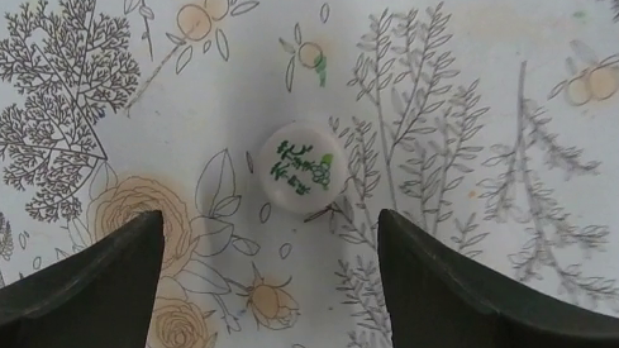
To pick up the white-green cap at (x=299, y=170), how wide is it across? 3.1 centimeters
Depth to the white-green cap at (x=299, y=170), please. 17.1 centimeters
